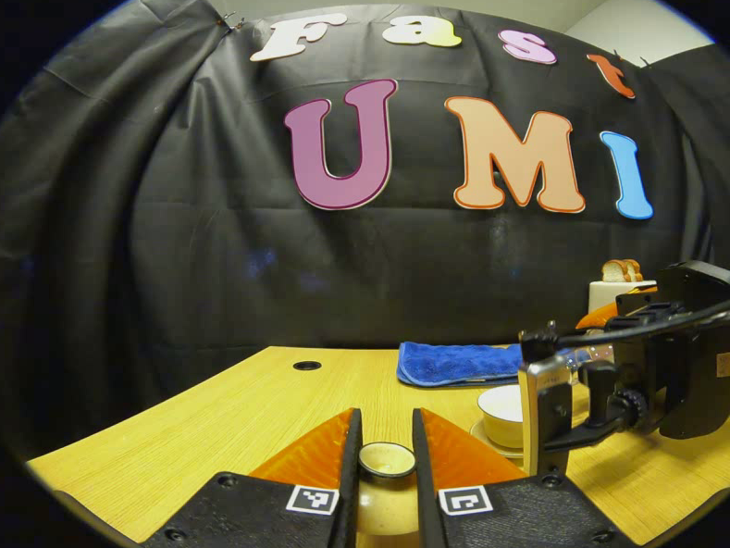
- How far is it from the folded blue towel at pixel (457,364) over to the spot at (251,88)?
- roughly 89.1 centimeters
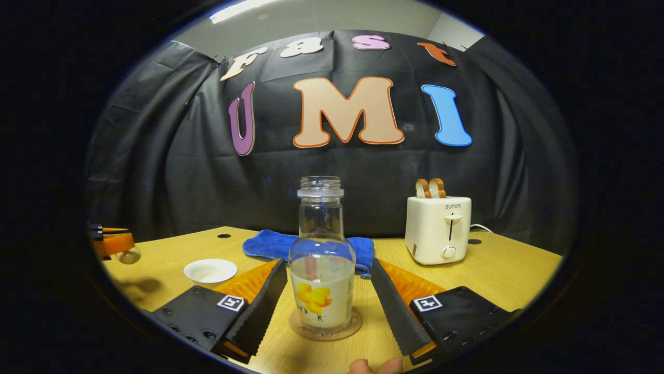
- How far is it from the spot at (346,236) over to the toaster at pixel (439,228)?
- roughly 32.8 centimeters
